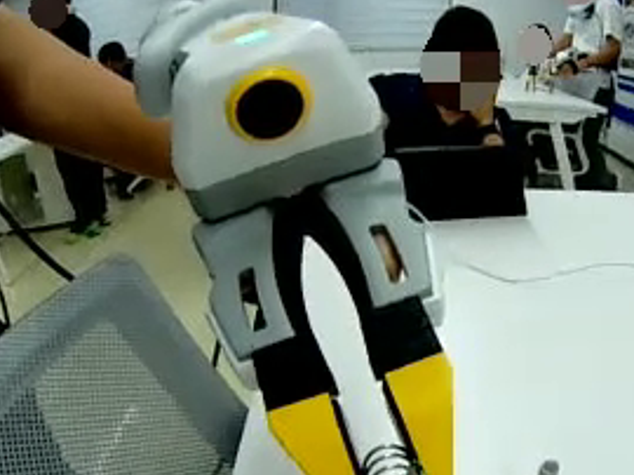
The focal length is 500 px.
In camera coordinates, pixel column 45, row 419 has a depth of 26 centimeters.
Relative to the camera, pixel column 52, row 281 sits at a depth of 266 centimeters.
The range from the camera to pixel column 247, row 182 is 18 centimeters.
Straight-line distance, pixel column 351, row 403 to pixel column 52, row 281: 279 centimeters.
Along the camera's viewing axis, pixel column 614, row 135 is 413 centimeters out.
Pixel column 351, row 403 appears at a camera distance of 39 centimeters.
Judging by eye, pixel column 552, row 161 is 229 centimeters from the camera.
